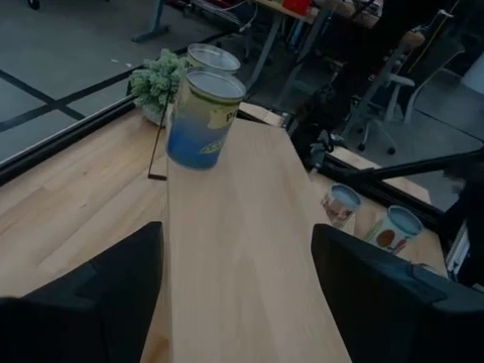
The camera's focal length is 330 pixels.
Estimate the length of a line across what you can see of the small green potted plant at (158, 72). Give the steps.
Physical size ≈ 13.1 cm
Opposite edges: (141, 106), (170, 51)
Size in the image = sqrt((170 - 141)^2 + (106 - 51)^2) = 62 px
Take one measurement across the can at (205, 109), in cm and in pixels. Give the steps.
Physical size ≈ 11.6 cm
Opposite edges: (184, 166), (220, 70)
Size in the image = sqrt((220 - 184)^2 + (166 - 70)^2) = 103 px
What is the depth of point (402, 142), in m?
3.21
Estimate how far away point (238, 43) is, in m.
4.29
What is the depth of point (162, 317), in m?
0.40
